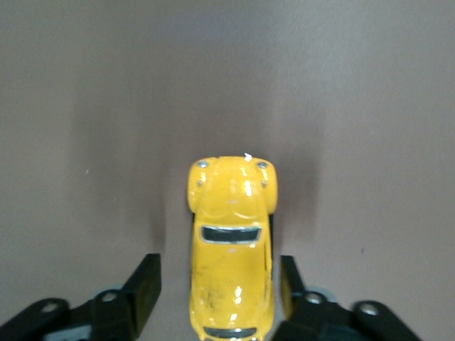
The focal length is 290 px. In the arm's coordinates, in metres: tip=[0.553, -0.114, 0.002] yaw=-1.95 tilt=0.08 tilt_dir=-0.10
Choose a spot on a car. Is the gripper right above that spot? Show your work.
Car: at (231, 244)
Spot straight below the gripper: (222, 268)
Offset right in the image: about 0.007 m
Offset up in the image: about 0.022 m
Image right, in the arm's axes = (cos(yaw), sin(yaw)) = (cos(-1.95), sin(-1.95)) = (-0.370, -0.929)
Image up, in the arm's axes = (-sin(yaw), cos(yaw)) = (0.929, -0.370)
Move = offset right * image right + offset up * image up = 0.007 * (-0.370, -0.929) + 0.022 * (0.929, -0.370) = (0.018, -0.015) m
Target = tip + move = (0.553, -0.114) + (0.018, -0.015) = (0.571, -0.129) m
Length of the move = sqrt(0.018^2 + (-0.015)^2) = 0.023 m
Lined up (within 0.02 m)? 0.023 >= 0.02, so no
